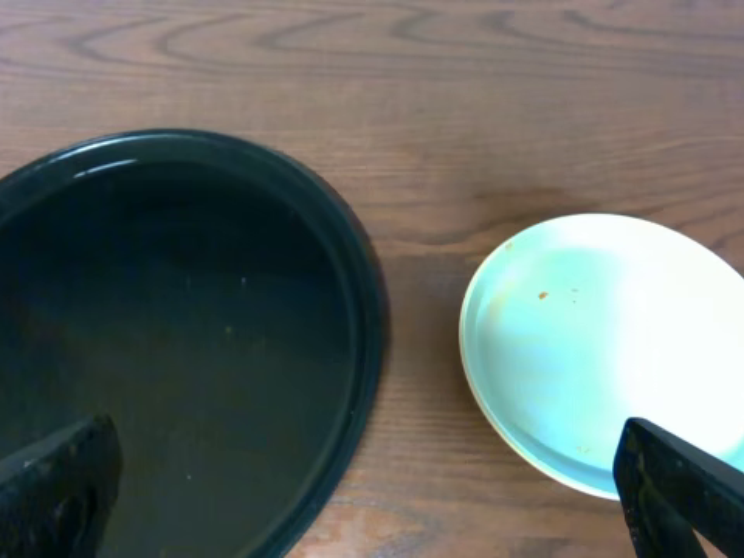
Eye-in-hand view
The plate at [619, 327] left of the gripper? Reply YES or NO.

NO

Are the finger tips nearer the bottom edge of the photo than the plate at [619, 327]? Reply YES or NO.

YES.

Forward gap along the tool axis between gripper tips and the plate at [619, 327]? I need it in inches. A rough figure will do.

Still 8 in.

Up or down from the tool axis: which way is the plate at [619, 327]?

It's down in the gripper's frame.

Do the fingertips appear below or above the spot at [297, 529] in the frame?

The fingertips appear above the spot at [297, 529] in the frame.

